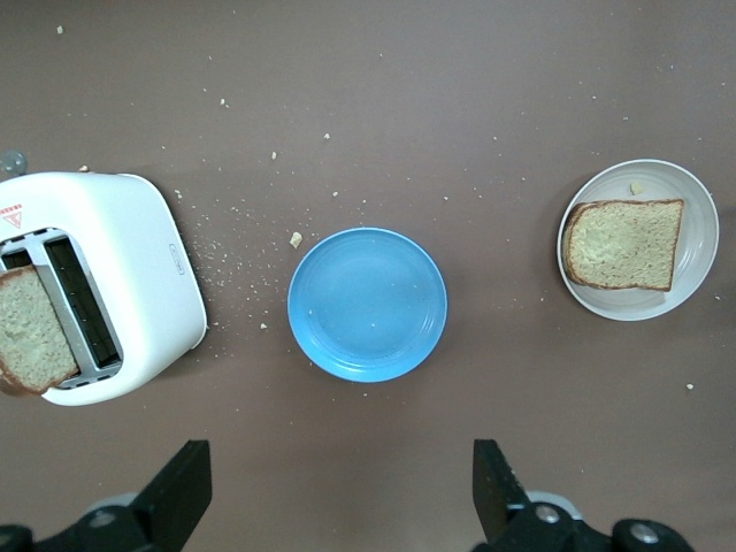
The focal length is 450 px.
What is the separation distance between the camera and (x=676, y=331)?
1.902ft

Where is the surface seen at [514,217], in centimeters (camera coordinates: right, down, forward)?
(17.8, -7.9, 55.5)

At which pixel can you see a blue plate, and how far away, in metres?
[366,304], 0.571 metres

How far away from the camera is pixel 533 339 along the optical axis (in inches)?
22.95

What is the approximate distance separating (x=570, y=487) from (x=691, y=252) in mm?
353

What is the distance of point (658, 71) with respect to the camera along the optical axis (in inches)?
20.58

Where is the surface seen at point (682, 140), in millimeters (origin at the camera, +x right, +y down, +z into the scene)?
(377, -170, 536)

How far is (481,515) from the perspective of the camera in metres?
0.14

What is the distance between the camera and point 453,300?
1.884 ft

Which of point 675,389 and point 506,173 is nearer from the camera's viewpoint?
point 506,173

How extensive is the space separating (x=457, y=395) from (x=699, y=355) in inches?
12.80

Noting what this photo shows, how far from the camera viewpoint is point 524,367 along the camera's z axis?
590 millimetres

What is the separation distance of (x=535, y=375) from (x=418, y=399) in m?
0.16

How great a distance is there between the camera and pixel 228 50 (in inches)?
20.44

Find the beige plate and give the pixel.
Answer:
[696, 231]

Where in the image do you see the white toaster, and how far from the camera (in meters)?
(139, 265), 0.441 meters

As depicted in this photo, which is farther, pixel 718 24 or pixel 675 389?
pixel 675 389

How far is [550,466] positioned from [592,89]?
1.625ft

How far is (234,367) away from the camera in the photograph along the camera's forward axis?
1.941ft
